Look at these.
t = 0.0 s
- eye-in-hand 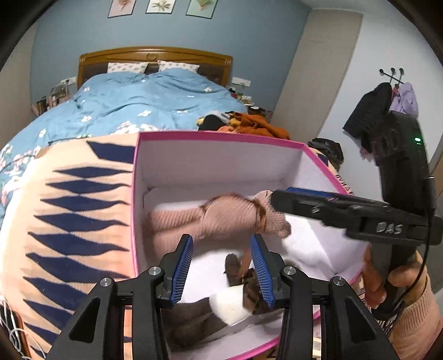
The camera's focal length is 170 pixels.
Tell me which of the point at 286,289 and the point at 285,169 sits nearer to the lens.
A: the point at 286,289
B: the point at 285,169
A: the point at 286,289
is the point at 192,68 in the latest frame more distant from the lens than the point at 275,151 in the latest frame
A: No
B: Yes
B: Yes
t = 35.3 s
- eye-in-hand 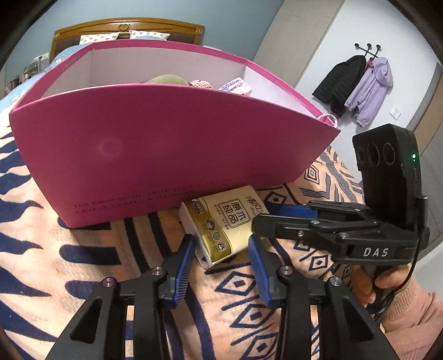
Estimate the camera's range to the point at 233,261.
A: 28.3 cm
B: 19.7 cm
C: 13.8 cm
C: 13.8 cm
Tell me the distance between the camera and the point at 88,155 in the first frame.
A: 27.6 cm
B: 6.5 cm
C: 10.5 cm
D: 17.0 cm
A: 27.6 cm
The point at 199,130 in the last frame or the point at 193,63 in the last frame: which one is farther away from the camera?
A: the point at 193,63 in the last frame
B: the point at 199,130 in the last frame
A: the point at 193,63 in the last frame
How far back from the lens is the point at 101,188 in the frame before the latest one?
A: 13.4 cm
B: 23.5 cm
B: 23.5 cm
